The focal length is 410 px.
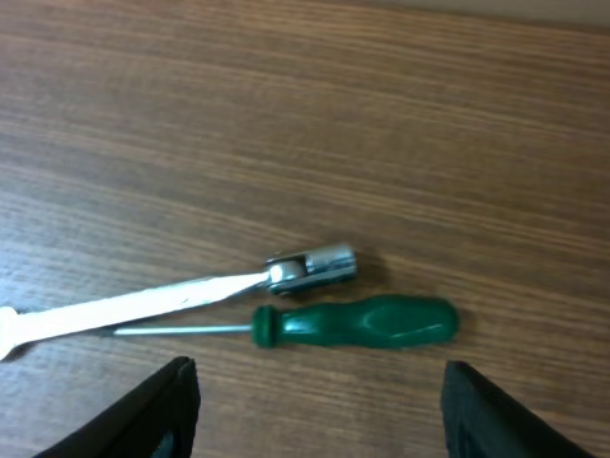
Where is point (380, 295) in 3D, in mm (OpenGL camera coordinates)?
(29, -25, -154)

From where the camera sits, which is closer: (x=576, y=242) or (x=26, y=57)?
(x=576, y=242)

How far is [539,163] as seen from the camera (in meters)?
0.177

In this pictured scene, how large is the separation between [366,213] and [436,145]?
1.78 inches

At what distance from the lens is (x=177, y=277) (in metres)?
0.167

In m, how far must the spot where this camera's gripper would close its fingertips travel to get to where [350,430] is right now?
0.068

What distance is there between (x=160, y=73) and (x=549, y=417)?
21.8 cm

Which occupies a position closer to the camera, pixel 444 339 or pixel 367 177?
pixel 444 339

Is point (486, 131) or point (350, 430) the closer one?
point (350, 430)

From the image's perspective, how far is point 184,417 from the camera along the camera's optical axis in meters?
0.088

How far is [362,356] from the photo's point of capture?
6.16 inches

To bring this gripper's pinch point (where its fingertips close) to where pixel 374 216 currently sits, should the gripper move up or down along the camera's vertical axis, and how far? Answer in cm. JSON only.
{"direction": "up", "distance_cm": 4.0}

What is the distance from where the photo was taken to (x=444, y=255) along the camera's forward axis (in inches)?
6.56

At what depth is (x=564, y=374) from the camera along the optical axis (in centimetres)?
15.2

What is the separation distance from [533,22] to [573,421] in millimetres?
181

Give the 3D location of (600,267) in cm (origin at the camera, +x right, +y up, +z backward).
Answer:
(12.1, -1.6, -16.3)

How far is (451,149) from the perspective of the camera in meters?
0.180

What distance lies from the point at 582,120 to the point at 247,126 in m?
0.153

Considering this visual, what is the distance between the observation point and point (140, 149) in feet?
0.604

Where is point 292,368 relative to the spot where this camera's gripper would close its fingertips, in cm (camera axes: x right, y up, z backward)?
(-0.8, -1.8, -6.1)

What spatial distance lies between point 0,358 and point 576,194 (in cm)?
24.2

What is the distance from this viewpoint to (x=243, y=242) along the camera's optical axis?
171 millimetres

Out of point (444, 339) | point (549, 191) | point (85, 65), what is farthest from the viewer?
point (85, 65)

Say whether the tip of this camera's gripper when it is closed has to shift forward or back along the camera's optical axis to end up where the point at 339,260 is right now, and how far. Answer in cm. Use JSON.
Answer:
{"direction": "forward", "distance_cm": 5.6}

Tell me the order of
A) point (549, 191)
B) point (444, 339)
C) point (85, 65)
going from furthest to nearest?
point (85, 65)
point (549, 191)
point (444, 339)

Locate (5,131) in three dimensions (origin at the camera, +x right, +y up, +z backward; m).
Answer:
(-0.135, 0.044, -0.189)

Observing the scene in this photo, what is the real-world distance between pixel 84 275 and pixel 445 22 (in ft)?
0.661
